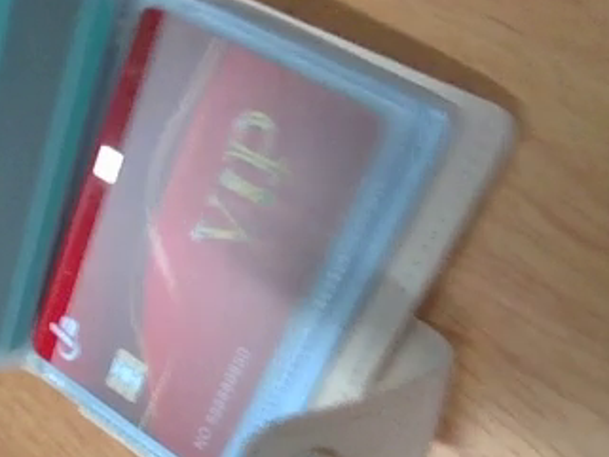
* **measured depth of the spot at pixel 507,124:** 138 mm
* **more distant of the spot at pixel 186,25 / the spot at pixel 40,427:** the spot at pixel 40,427
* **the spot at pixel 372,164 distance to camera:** 133 mm
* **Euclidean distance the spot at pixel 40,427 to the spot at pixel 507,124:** 140 mm
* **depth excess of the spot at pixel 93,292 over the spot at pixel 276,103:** 22 mm
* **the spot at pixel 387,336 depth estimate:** 140 mm
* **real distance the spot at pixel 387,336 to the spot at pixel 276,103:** 47 mm
